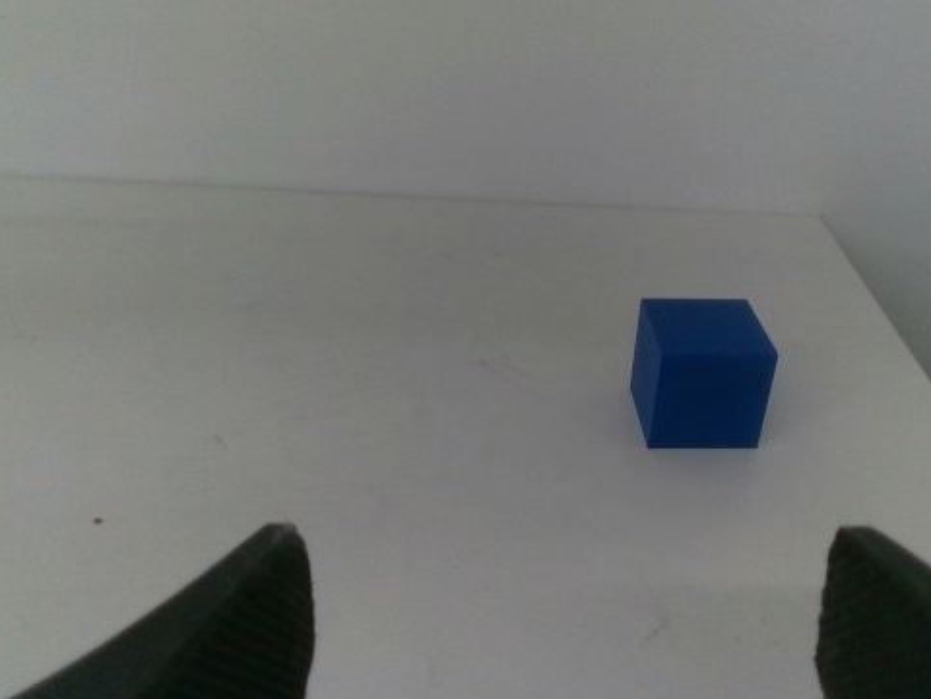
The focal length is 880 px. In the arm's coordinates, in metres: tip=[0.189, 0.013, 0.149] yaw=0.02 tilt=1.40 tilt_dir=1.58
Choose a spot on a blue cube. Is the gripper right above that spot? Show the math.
Blue cube: at (701, 369)
Going straight down, the gripper lands: below the image
Gap right in the image ≈ 0.075 m
Gap up in the image ≈ 0.238 m
Image right, in the arm's axes = (cos(yaw), sin(yaw)) = (cos(0.02), sin(0.02)) = (1.000, 0.020)
Image up, in the arm's axes = (-sin(yaw), cos(yaw)) = (-0.020, 1.000)
Move = gap right × image right + gap up × image up = 0.075 × (1.000, 0.020) + 0.238 × (-0.020, 1.000) = (0.070, 0.239) m
Goal = tip + move = (0.189, 0.013) + (0.070, 0.239) = (0.259, 0.252) m
Length of the move = √(0.070² + 0.239²) = 0.249 m
Lined up (within 0.02 m)? 0.249 ≥ 0.02, so no
